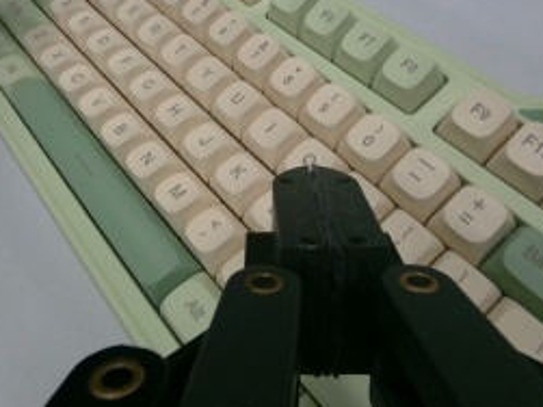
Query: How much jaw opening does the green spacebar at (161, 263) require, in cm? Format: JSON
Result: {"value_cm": 1.7}
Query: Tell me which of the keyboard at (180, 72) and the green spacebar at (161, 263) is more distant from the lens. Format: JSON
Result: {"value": "keyboard"}
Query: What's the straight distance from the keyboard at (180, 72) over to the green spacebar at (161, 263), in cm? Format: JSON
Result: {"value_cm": 7.8}
